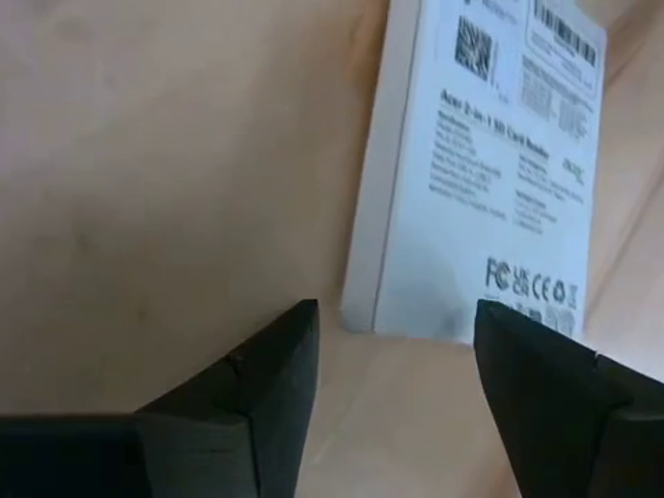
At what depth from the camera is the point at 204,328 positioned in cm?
10.0

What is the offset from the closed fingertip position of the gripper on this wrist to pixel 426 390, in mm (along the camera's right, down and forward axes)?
(9, 24, 22)

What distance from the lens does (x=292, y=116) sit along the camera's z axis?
0.368ft

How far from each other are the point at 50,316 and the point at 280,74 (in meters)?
0.072

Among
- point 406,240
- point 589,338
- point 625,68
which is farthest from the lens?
point 625,68

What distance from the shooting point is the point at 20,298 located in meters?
0.085

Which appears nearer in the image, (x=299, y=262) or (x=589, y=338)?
(x=299, y=262)

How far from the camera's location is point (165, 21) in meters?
0.098

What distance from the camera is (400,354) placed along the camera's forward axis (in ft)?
0.412

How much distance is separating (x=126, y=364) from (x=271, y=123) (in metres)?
0.061

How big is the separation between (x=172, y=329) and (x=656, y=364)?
0.209 metres

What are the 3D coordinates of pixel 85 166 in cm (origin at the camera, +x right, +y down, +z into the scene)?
(-4.8, -1.6, 9.0)

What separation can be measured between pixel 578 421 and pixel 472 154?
70mm

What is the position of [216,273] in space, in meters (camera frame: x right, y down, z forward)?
(-0.025, 0.005, 0.102)

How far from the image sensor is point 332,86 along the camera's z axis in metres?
0.118

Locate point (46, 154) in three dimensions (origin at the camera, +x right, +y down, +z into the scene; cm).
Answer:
(-5.3, -1.8, 8.7)

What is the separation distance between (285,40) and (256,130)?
0.082ft

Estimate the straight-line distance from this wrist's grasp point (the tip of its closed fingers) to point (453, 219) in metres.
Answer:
0.027

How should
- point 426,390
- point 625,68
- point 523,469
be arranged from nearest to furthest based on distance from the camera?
1. point 523,469
2. point 426,390
3. point 625,68

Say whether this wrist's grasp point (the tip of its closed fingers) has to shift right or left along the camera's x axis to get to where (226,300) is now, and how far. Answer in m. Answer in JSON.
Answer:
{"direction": "left", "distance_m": 0.042}

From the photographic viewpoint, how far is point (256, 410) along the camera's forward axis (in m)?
0.061

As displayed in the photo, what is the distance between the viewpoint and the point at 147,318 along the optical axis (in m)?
0.095

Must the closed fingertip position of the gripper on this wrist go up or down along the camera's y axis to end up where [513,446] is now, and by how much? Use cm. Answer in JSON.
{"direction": "down", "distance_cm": 2.1}

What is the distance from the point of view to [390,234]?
0.101 m

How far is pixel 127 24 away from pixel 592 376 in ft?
0.357

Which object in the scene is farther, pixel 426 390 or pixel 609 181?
pixel 609 181

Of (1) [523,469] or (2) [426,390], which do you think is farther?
(2) [426,390]
